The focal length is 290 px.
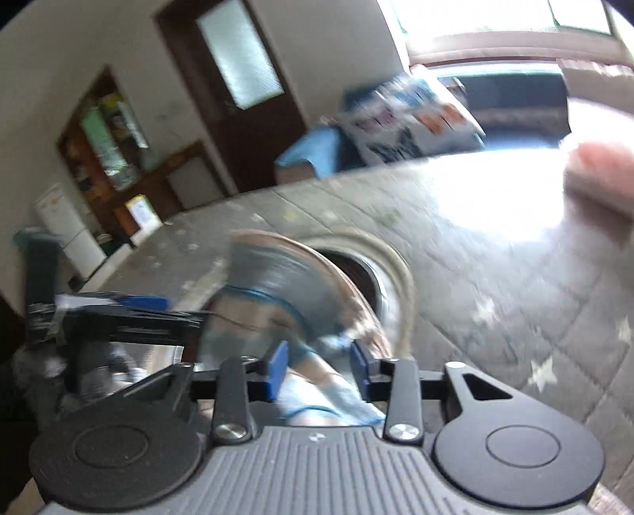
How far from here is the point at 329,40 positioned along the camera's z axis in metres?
1.407

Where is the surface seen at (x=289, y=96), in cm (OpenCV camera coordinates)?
(-19.0, -122.3, 176.8)

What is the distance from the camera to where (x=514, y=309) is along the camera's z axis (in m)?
0.195

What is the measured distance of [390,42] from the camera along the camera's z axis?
4.313 ft

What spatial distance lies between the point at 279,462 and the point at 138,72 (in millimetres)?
3056

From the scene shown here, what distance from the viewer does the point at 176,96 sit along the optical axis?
1.971 m

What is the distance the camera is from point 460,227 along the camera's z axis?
0.293 m

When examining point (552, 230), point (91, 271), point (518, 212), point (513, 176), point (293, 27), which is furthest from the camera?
point (91, 271)

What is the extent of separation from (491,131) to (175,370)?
68.71 inches

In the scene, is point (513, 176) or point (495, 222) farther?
point (513, 176)

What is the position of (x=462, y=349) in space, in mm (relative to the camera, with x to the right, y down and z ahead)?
(106, 55, 192)

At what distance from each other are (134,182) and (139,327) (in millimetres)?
2347

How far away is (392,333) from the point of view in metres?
0.227

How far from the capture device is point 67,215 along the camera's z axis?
2.911 metres

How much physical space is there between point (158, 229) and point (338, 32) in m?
1.587

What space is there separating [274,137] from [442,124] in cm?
142.1

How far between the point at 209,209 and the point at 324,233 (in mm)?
409

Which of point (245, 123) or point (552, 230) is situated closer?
point (552, 230)

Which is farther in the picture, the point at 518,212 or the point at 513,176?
the point at 513,176

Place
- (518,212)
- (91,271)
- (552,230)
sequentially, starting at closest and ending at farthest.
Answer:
(552,230)
(518,212)
(91,271)

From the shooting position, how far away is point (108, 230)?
149.57 inches

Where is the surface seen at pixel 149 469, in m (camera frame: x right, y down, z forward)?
(-0.033, 0.038, 0.041)

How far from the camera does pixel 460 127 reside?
3.689ft
